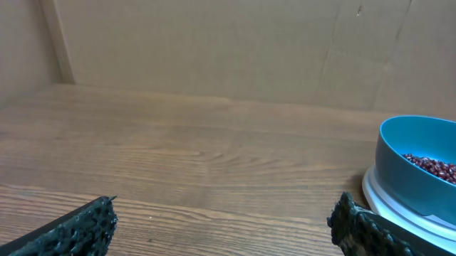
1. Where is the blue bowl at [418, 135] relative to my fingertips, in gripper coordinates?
27.9 centimetres to the right, 8.5 centimetres down, 22.7 centimetres forward
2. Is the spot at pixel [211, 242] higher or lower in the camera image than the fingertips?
lower
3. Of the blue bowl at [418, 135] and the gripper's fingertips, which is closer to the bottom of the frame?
the gripper's fingertips
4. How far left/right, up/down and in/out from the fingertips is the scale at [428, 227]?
22.1 centimetres to the right, 13.7 centimetres down, 10.9 centimetres forward
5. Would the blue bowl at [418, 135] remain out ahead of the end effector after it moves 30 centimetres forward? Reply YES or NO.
NO
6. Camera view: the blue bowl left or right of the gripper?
right
